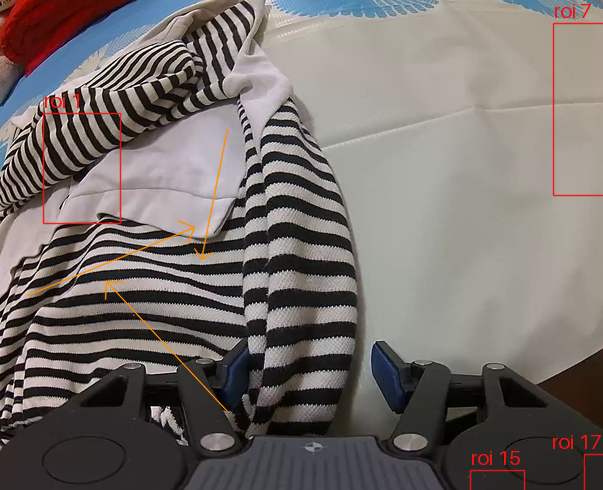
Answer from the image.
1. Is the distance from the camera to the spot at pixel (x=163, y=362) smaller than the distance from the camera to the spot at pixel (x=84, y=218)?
yes
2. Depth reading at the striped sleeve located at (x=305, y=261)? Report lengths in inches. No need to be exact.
6 inches
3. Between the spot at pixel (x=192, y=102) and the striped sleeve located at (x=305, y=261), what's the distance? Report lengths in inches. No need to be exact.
8 inches
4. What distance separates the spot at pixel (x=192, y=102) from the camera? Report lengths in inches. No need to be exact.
11 inches
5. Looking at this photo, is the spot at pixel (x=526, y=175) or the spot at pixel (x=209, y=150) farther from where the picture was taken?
the spot at pixel (x=209, y=150)
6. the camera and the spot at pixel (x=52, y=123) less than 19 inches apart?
yes
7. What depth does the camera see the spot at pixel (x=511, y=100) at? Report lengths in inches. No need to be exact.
9 inches
